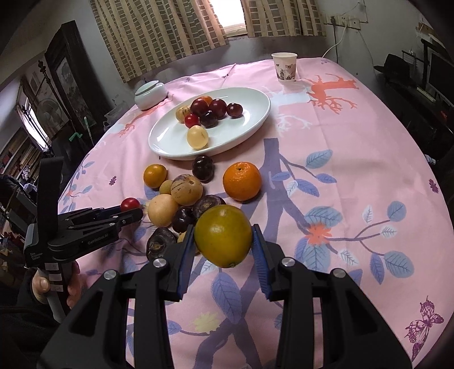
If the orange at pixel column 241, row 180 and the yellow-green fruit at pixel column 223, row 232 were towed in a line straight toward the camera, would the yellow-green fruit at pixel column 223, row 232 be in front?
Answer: Yes
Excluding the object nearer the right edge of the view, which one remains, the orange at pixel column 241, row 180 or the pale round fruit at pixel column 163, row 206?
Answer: The pale round fruit
